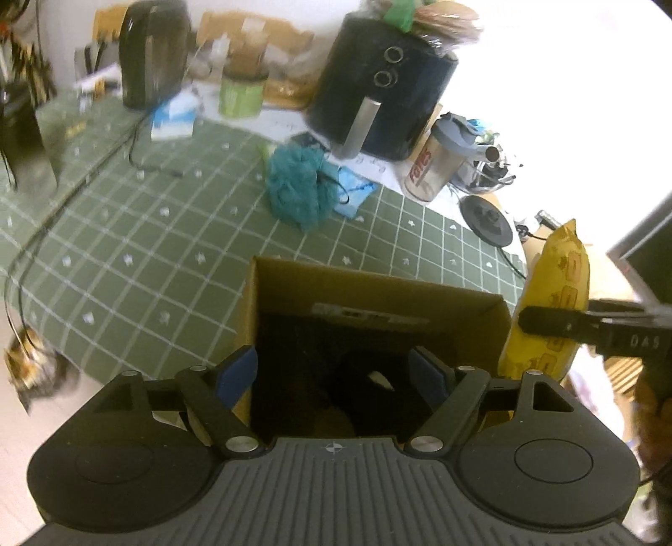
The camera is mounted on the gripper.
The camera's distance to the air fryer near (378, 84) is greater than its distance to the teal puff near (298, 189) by 7.9 centimetres.
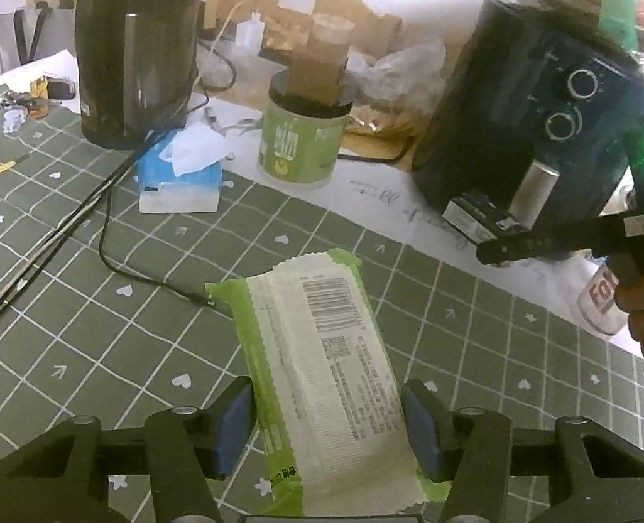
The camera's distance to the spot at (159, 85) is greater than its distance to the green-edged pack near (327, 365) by 38.2 centimetres.
